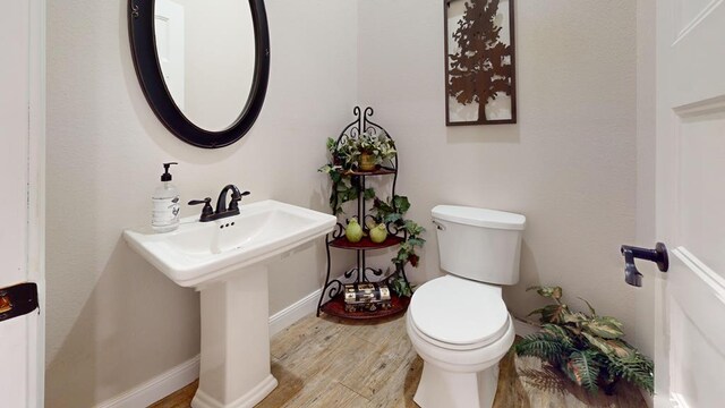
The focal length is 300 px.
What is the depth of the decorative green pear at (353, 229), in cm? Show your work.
Opposite edges: (354, 216), (355, 242)
Real size ≈ 17.0 cm
Size in pixels = √((355 − 354)² + (242 − 216)²) = 26 px
Distance = focal length × real size ÷ size in pixels = 300 × 17.0 ÷ 26 = 196.2 cm
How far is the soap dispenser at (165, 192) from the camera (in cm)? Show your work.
Opposite edges: (167, 162), (165, 232)
Real size ≈ 26.5 cm
Size in pixels = √((167 − 165)² + (232 − 162)²) = 70 px
Distance = focal length × real size ÷ size in pixels = 300 × 26.5 ÷ 70 = 113.6 cm
